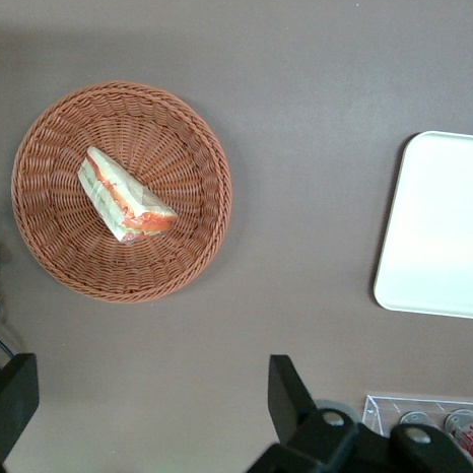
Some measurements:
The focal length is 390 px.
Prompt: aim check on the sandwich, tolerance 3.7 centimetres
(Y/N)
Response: N

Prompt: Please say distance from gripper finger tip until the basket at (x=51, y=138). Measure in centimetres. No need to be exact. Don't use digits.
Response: forty-four centimetres

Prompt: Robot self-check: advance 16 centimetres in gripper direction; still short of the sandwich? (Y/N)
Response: Y

